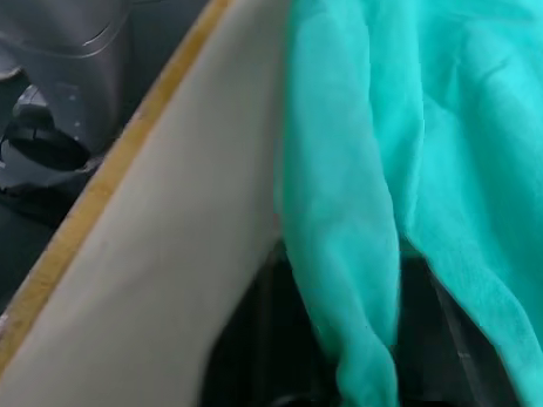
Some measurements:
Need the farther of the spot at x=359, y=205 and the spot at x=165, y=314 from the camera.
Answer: The spot at x=165, y=314 is the more distant one.
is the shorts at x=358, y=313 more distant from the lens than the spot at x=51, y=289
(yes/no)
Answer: no
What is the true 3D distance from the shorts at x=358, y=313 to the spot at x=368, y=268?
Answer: They're about 0.3 in apart.
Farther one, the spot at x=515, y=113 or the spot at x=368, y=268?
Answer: The spot at x=515, y=113, I'd say.
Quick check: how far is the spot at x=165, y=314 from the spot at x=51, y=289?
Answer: Around 0.9 in.
